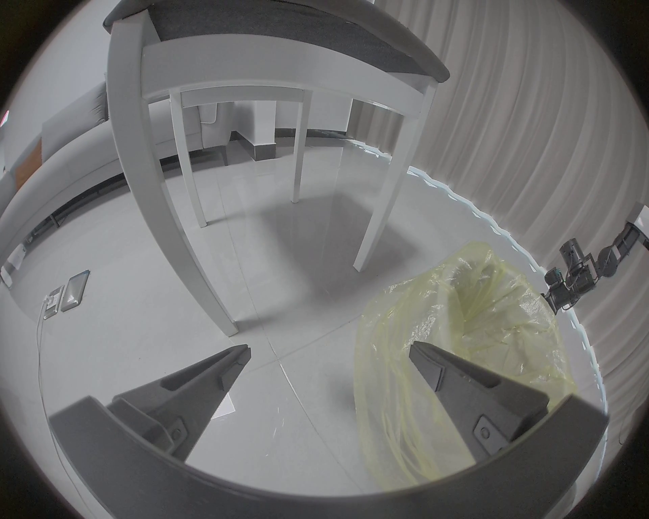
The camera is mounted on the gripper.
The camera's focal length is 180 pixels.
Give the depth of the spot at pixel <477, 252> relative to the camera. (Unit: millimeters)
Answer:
approximately 176 millimeters
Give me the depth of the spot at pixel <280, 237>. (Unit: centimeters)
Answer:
approximately 49.4 centimeters
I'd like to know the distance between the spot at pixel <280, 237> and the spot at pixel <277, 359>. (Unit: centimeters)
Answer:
approximately 32.6 centimeters
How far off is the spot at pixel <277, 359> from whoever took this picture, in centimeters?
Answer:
approximately 28.1 centimeters
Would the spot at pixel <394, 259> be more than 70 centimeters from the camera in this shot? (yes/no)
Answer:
no
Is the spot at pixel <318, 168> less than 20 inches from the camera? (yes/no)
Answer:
no
